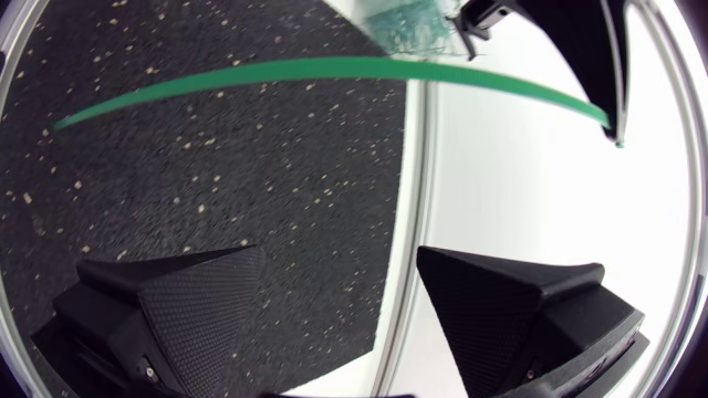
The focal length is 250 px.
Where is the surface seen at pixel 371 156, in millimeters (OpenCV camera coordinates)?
(44, -48, 398)

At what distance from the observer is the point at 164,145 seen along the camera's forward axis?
17.5 cm

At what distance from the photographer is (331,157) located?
0.33 m

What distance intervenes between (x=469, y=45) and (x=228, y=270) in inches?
16.46

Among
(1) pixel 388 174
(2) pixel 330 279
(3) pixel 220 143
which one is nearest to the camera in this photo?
(3) pixel 220 143

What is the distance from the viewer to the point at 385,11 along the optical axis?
31.5 centimetres

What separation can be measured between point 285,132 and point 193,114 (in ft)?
0.36

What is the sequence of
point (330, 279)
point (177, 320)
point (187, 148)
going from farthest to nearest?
point (330, 279)
point (187, 148)
point (177, 320)

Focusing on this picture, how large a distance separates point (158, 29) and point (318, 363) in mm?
487

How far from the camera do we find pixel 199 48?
0.607ft

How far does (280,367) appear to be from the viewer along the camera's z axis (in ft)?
0.92

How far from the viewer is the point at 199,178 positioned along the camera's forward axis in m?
0.20

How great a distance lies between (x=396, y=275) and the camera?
0.52 meters

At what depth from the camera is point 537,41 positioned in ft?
1.31

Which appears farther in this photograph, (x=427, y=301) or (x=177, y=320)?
(x=427, y=301)

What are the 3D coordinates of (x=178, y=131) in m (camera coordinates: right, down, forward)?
(-0.145, -0.049, 0.184)

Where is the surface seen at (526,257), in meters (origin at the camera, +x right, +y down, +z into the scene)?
(0.370, 0.143, 0.398)

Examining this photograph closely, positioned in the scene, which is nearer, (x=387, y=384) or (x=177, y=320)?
(x=177, y=320)

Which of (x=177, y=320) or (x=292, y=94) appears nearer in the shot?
(x=177, y=320)

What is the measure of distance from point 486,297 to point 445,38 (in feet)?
1.36

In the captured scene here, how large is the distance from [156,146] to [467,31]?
0.25 metres

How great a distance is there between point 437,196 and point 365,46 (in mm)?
359

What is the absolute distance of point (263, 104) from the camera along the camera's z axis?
24.8 cm
